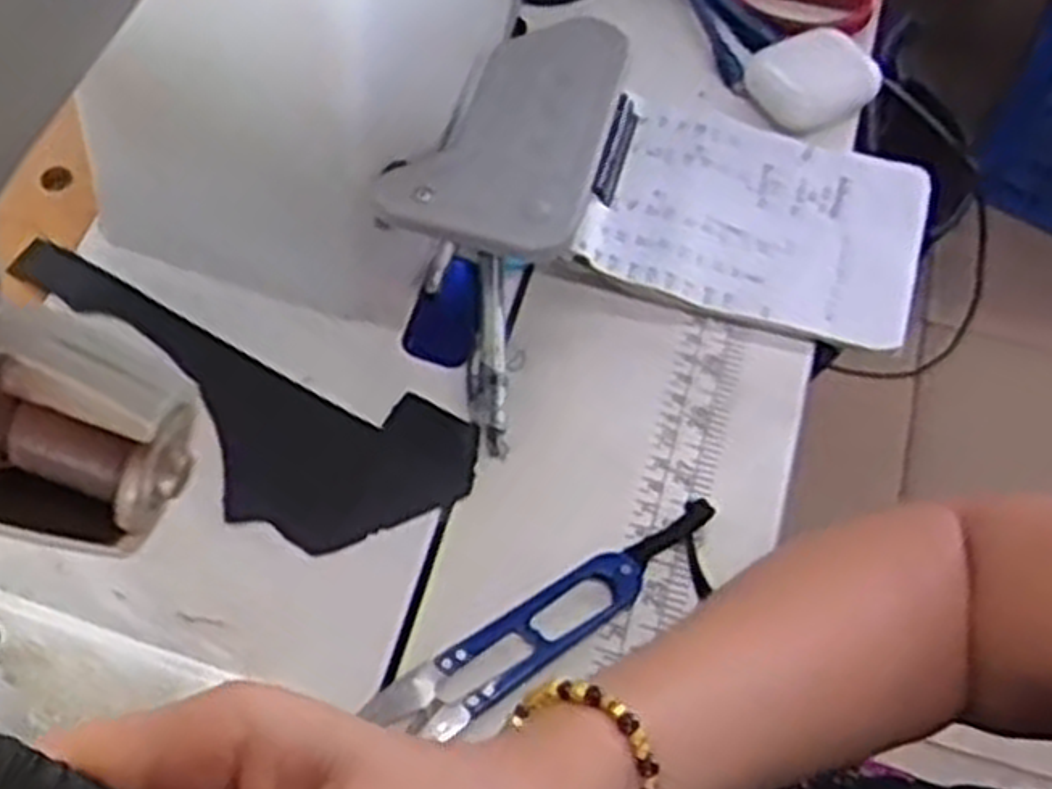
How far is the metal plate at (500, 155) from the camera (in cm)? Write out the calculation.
Edges: (577, 17), (498, 258)
Actual size ≈ 9.3 cm
Size in pixels = √((577 - 498)² + (258 - 17)²) = 254 px
Focal length ≈ 1190 px
Depth = focal length × actual size / size in pixels = 1190 × 9.3 / 254 = 43.6 cm
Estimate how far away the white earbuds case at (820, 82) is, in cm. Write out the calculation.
Edges: (755, 109), (867, 52)
Actual size ≈ 5.9 cm
Size in pixels = √((867 - 755)² + (109 - 52)²) = 126 px
Depth = focal length × actual size / size in pixels = 1190 × 5.9 / 126 = 55.7 cm
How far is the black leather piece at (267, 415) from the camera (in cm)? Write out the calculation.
Edges: (11, 271), (475, 464)
Actual size ≈ 19.6 cm
Size in pixels = √((475 - 11)² + (464 - 271)²) = 503 px
Depth = focal length × actual size / size in pixels = 1190 × 19.6 / 503 = 46.4 cm
